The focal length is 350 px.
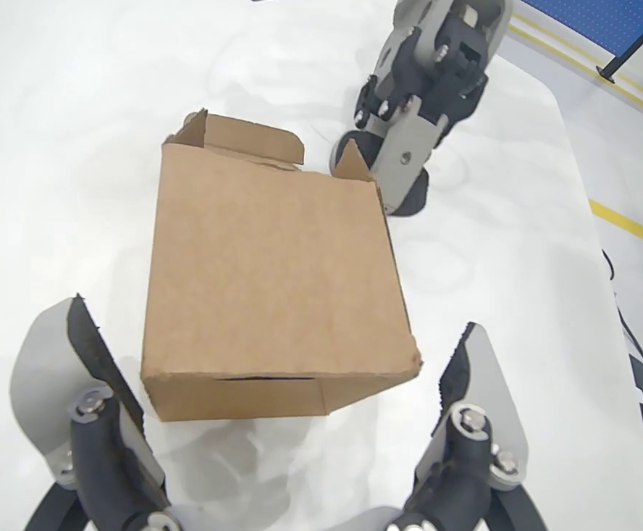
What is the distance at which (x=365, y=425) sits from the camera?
0.170 m

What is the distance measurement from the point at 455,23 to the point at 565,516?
0.261 meters

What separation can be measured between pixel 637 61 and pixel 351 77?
132.54 inches

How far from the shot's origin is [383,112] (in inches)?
7.49

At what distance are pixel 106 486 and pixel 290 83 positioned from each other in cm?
31.1

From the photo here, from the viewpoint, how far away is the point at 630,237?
5.273ft

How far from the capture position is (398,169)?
0.586 feet

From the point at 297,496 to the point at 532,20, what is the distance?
353.4 centimetres

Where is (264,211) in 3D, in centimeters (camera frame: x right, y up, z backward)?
(-1.7, 1.6, -10.4)

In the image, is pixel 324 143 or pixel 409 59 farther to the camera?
pixel 324 143

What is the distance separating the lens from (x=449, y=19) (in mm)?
165

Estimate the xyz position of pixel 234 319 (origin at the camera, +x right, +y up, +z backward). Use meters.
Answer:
(-0.023, -0.014, -0.090)

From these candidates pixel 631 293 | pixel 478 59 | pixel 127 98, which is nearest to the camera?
pixel 478 59

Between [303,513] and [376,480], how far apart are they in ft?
0.130

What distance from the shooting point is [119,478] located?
0.062 meters

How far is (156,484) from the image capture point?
70mm

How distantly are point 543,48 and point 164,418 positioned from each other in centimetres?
326.1

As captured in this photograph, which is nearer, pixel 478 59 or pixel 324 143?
pixel 478 59

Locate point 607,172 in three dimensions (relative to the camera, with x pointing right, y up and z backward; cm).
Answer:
(143.7, 47.0, -186.0)

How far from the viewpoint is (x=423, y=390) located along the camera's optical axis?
0.195m

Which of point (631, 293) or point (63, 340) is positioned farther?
point (631, 293)

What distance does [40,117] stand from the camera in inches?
7.71

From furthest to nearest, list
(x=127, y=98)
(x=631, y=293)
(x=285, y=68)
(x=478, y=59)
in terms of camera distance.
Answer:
(x=631, y=293)
(x=285, y=68)
(x=127, y=98)
(x=478, y=59)
